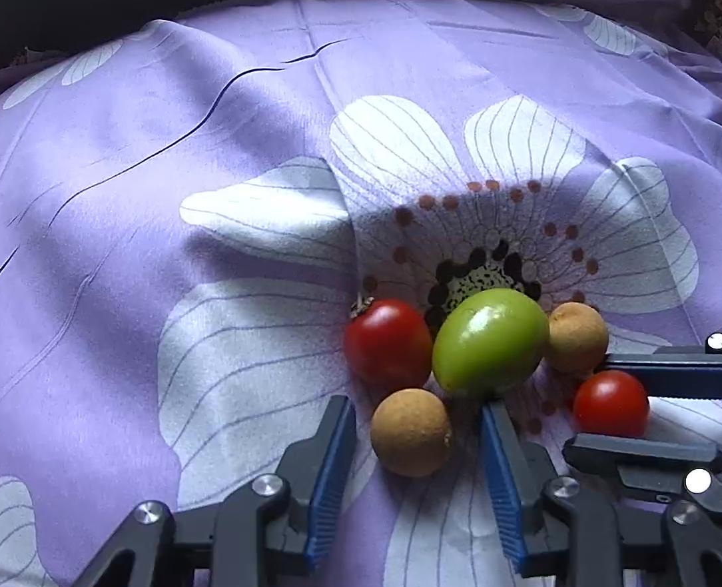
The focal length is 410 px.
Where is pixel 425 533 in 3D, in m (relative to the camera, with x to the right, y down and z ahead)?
(0.017, 0.070, 0.104)

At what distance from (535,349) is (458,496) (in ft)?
0.170

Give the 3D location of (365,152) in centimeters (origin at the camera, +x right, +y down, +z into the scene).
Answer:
(0.1, -5.7, 15.9)

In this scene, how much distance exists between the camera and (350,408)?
0.372 ft

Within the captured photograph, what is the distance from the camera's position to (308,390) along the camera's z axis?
0.394ft

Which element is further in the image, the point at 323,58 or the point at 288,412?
the point at 323,58

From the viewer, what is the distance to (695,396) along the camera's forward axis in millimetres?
104

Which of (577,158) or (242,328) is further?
(577,158)

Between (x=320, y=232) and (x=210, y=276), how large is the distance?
3.9cm

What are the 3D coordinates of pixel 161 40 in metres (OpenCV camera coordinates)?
(-0.172, -0.204, 0.259)

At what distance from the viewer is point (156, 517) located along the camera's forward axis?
6.7 centimetres

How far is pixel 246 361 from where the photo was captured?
0.379ft

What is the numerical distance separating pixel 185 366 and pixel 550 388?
12.3 cm

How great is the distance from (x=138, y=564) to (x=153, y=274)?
91 millimetres

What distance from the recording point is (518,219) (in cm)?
14.5

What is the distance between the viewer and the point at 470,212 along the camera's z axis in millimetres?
142

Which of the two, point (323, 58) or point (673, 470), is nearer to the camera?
point (673, 470)

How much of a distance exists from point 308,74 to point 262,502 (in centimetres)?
23.2

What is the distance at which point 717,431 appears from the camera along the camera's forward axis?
4.42 inches

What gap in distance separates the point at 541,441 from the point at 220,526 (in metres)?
0.107

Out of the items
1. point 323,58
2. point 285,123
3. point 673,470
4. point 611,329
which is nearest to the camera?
point 673,470

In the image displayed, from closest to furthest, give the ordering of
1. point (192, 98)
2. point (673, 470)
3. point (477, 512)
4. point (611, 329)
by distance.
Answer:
point (673, 470)
point (477, 512)
point (611, 329)
point (192, 98)

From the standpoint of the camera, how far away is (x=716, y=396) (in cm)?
9.8
